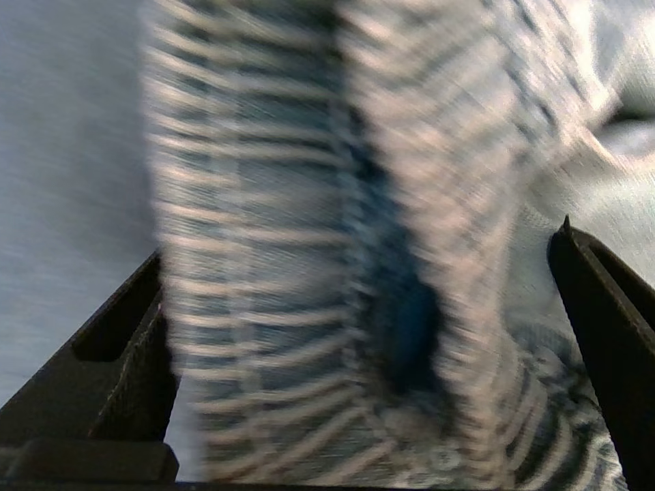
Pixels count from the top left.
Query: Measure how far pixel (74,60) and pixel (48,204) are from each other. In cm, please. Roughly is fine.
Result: 3
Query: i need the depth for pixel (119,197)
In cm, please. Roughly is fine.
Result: 11
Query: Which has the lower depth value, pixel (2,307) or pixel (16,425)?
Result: pixel (16,425)
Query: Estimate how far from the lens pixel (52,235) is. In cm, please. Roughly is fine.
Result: 11
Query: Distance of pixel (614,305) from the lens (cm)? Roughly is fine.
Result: 9
